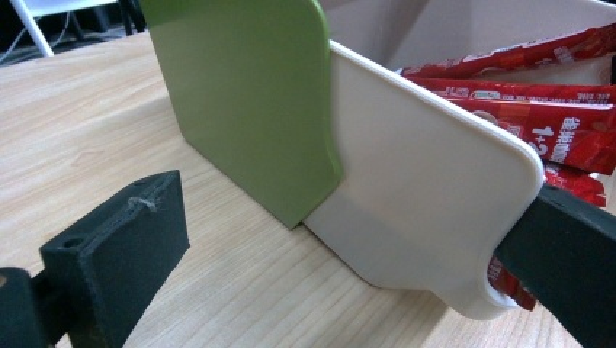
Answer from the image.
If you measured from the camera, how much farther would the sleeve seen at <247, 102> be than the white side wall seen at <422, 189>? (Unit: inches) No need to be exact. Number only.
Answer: 2
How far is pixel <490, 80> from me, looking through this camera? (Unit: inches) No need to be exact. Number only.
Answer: 7
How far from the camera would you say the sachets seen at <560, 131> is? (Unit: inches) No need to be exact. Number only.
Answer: 6
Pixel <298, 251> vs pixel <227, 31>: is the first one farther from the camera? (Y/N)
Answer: Y
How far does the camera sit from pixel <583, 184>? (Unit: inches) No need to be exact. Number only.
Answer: 5
